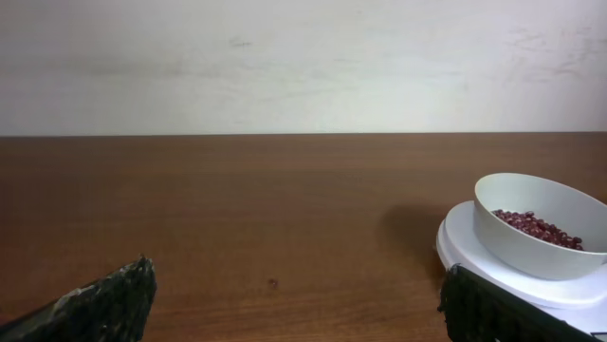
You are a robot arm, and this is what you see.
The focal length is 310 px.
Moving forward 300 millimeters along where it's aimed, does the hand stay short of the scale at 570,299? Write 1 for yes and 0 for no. 0
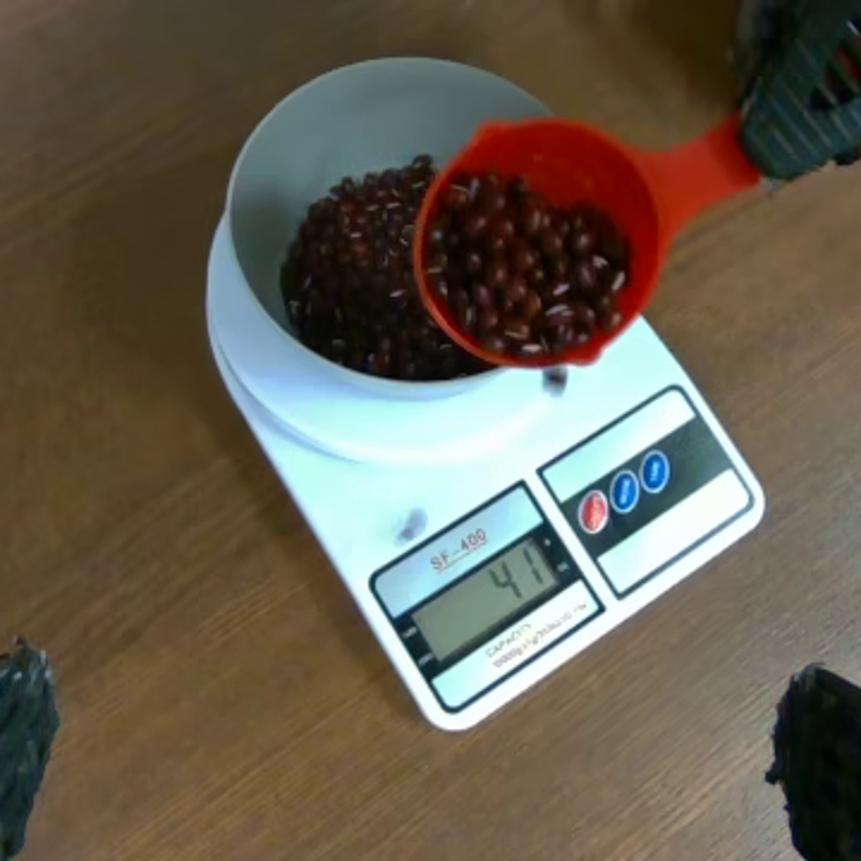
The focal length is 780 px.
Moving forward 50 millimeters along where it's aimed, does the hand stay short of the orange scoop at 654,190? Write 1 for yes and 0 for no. 1
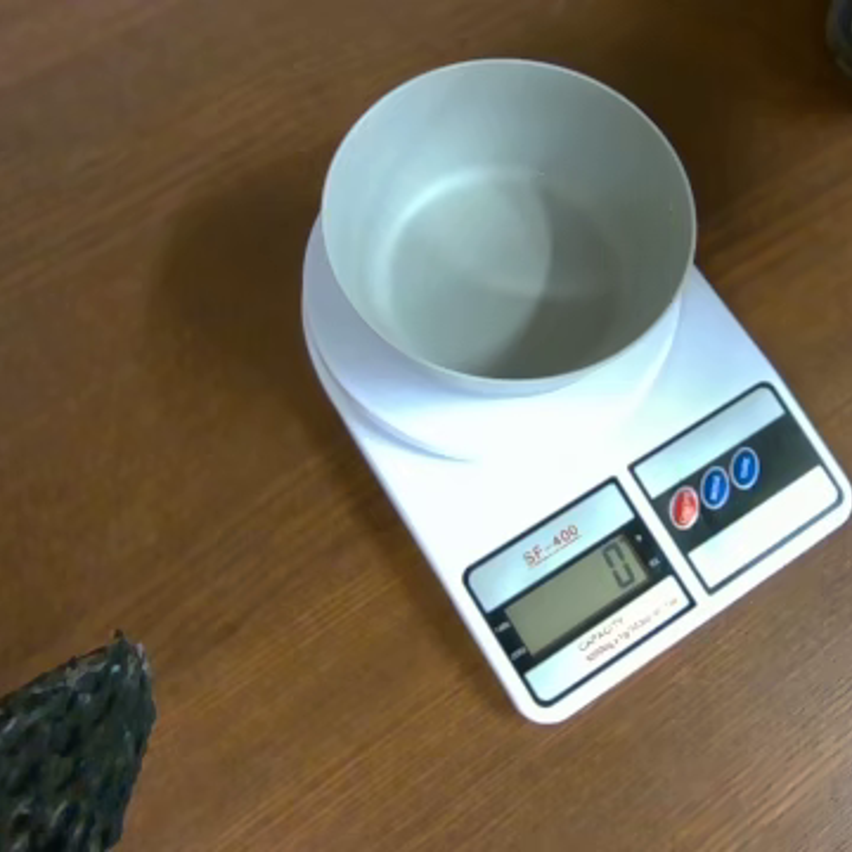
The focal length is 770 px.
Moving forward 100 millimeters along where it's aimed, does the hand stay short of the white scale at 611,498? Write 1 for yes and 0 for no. 1
